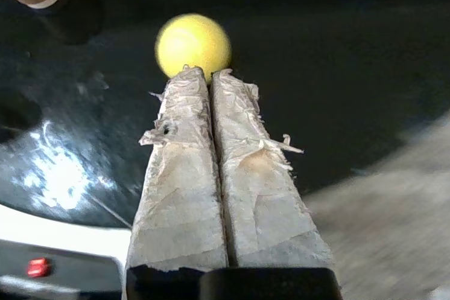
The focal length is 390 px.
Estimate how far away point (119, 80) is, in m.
0.409
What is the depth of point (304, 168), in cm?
34.4
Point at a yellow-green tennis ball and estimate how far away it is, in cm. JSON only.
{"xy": [192, 40], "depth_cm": 32.9}
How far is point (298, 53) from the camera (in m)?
0.369
